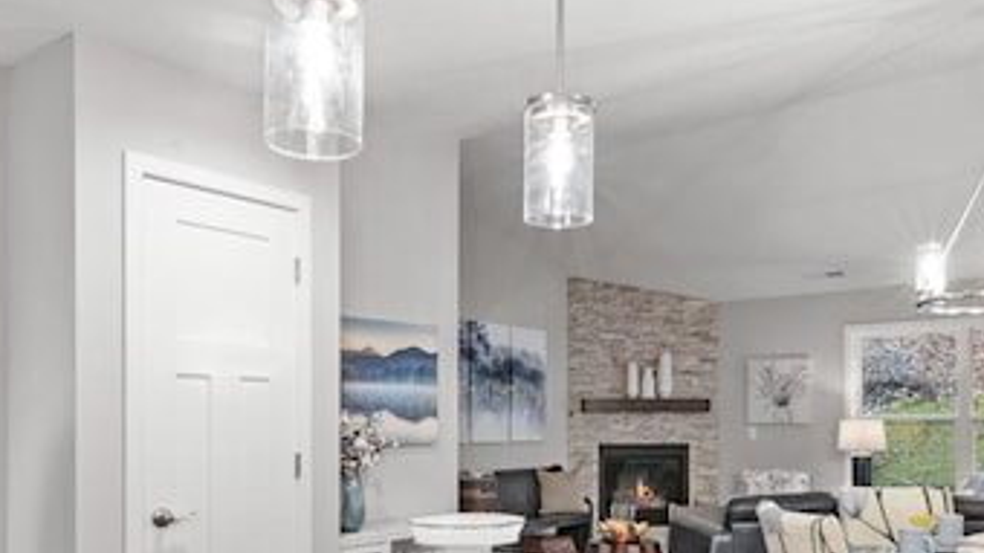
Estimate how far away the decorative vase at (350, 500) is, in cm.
389.8
